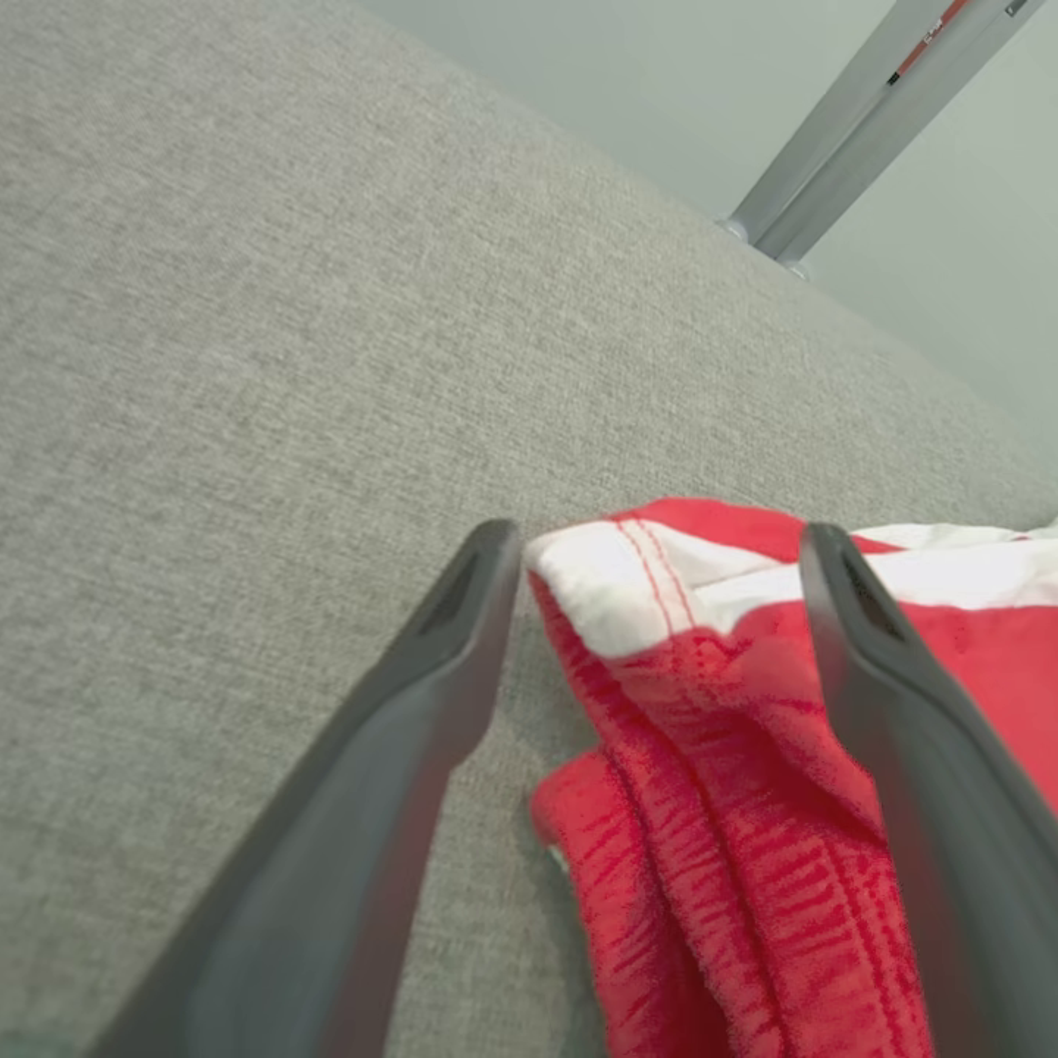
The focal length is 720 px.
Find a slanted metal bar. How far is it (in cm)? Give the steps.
Location: (873, 122)
Edges: (839, 70), (913, 140)
Size in pixels = √((913 - 839)² + (140 - 70)²) = 102 px
Actual size ≈ 7.7 cm
Depth = focal length · actual size / size in pixels = 720 · 7.7 / 102 = 54.4 cm
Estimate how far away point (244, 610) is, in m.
0.12
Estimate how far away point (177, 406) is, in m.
0.13
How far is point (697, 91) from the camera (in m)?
0.52
